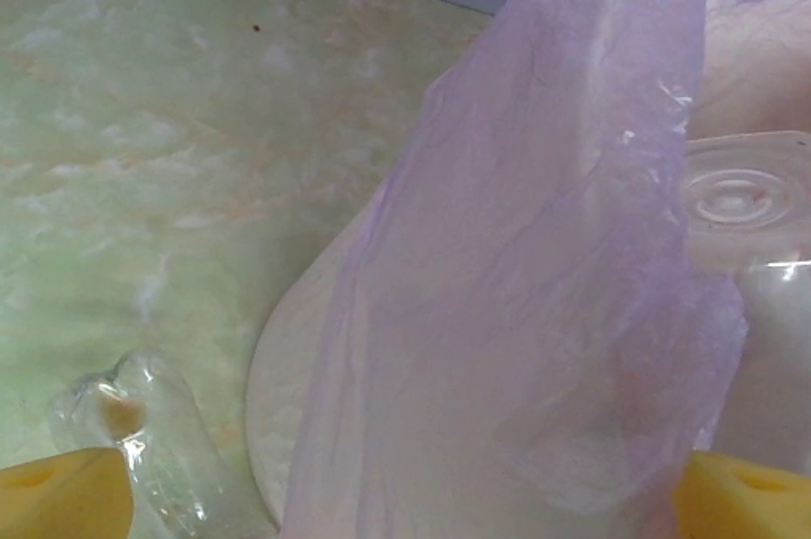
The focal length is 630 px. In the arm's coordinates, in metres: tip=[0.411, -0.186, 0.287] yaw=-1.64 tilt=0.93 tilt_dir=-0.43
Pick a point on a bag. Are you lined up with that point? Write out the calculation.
Bag: at (513, 343)
Spot straight below the gripper: (173, 458)
Gap right in the picture ~ 0.015 m
Gap up in the picture ~ 0.014 m
Picture right, in the arm's axes = (cos(yaw), sin(yaw)) = (cos(-1.64), sin(-1.64)) = (-0.069, -0.998)
Picture up, in the arm's axes = (-sin(yaw), cos(yaw)) = (0.998, -0.069)
Move = gap right * picture right + gap up * picture up = 0.015 * (-0.069, -0.998) + 0.014 * (0.998, -0.069) = (0.013, -0.016) m
New position = tip + move = (0.411, -0.186) + (0.013, -0.016) = (0.424, -0.202) m
Distance to move = sqrt(0.013**2 + (-0.016)**2) = 0.021 m
Lined up (within 0.02 m)? 0.021 >= 0.02, so no
